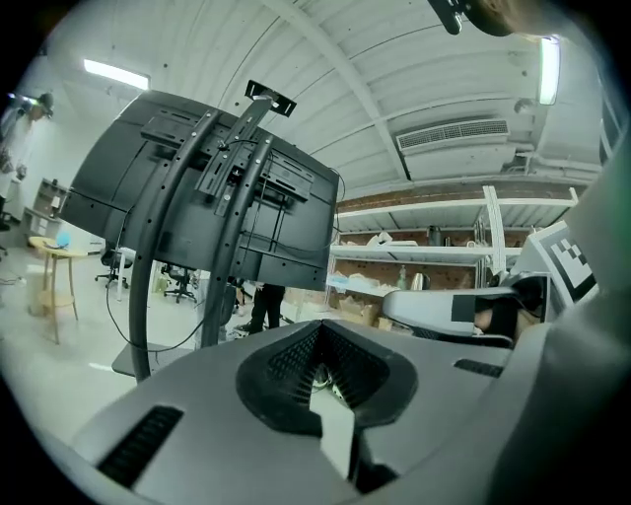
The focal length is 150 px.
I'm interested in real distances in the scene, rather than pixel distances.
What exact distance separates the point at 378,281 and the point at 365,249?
0.377 meters

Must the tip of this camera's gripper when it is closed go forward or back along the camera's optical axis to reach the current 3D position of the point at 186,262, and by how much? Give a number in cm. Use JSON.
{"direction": "forward", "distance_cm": 24.0}

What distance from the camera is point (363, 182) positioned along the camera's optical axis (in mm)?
2605

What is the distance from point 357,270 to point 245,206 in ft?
6.657

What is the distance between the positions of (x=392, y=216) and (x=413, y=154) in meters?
0.826

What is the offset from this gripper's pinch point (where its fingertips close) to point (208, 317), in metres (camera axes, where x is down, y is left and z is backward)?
(0.129, 0.304, -0.214)

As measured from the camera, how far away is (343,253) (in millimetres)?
1962

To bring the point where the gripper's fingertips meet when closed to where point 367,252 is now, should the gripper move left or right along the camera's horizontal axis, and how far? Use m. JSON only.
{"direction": "right", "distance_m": 0.504}

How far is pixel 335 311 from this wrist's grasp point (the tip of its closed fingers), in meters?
2.065

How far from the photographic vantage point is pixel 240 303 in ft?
8.170

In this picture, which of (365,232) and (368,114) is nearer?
(368,114)

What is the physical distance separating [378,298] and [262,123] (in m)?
2.872

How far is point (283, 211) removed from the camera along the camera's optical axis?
1.920ft

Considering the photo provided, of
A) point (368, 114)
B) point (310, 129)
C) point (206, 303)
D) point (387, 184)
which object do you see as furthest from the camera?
point (387, 184)

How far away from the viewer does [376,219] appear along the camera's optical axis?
176.5 centimetres

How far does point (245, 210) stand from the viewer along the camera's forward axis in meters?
0.396

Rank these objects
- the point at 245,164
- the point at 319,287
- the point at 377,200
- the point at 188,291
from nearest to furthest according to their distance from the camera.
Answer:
1. the point at 245,164
2. the point at 319,287
3. the point at 377,200
4. the point at 188,291

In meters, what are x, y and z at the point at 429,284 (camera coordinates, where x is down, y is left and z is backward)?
(0.314, -0.968, -1.123)

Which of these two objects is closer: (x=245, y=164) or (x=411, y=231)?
(x=245, y=164)

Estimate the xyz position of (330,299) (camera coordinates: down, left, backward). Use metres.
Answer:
(0.822, -0.186, -2.355)

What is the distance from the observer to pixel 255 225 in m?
0.514

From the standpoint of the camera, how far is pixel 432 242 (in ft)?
3.746

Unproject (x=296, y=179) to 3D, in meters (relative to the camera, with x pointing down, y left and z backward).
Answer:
(-0.269, 0.089, -0.537)

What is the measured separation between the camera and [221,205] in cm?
42.0

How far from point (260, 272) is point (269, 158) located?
409mm

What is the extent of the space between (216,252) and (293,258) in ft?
0.946

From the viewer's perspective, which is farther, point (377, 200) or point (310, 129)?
point (377, 200)
